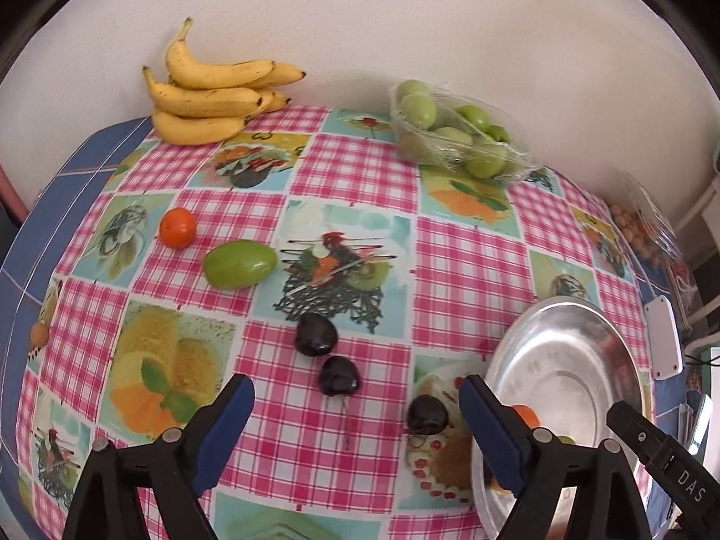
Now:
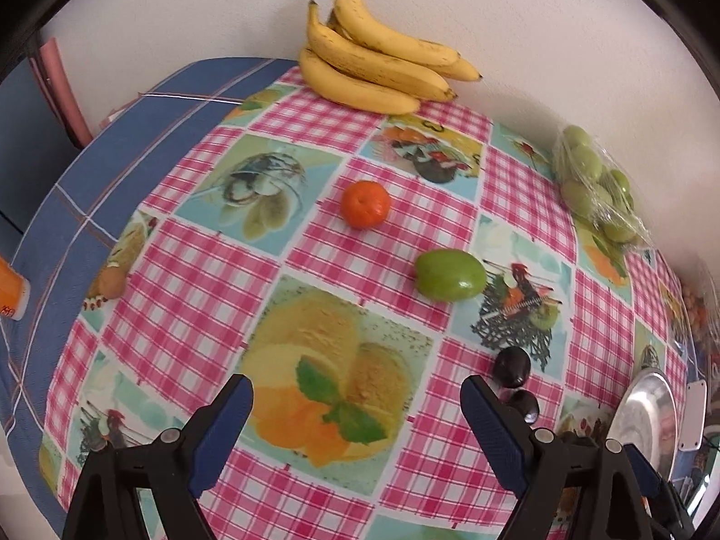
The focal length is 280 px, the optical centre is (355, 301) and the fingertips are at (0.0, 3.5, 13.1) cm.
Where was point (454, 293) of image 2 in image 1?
[236, 279]
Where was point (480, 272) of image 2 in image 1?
[261, 253]
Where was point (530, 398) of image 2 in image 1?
[340, 364]
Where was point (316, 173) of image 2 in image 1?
[155, 214]
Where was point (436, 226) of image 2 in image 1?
[242, 225]
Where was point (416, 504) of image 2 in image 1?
[247, 482]
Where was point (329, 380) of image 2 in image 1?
[161, 374]
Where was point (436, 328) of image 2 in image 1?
[240, 313]
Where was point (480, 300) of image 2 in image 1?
[284, 278]
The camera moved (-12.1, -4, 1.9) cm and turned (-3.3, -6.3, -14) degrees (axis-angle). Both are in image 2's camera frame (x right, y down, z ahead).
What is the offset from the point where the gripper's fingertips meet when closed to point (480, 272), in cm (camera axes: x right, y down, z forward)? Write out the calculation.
In image 1: (261, 253)
Lens distortion: too large to triangulate
Depth by eye ≈ 17.8 cm
Right of the camera ≈ 8.6 cm
Down from the camera ≈ -2.0 cm
From the fingertips = (right, down, depth) - fingertips = (8.6, -2.0, 17.8) - (0.0, 3.5, 13.1) = (8.6, -5.5, 4.7) cm
Would closing now pinch that exact spot? no
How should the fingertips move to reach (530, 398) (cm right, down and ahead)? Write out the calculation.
In image 1: (340, 364)
Lens distortion: too large to triangulate
Depth by eye ≈ 15.9 cm
Right of the camera ≈ 12.2 cm
Down from the camera ≈ 6.8 cm
From the fingertips = (right, down, depth) - fingertips = (12.2, 6.8, 15.9) - (0.0, 3.5, 13.1) = (12.2, 3.3, 2.8) cm
Would closing now pinch that exact spot? no
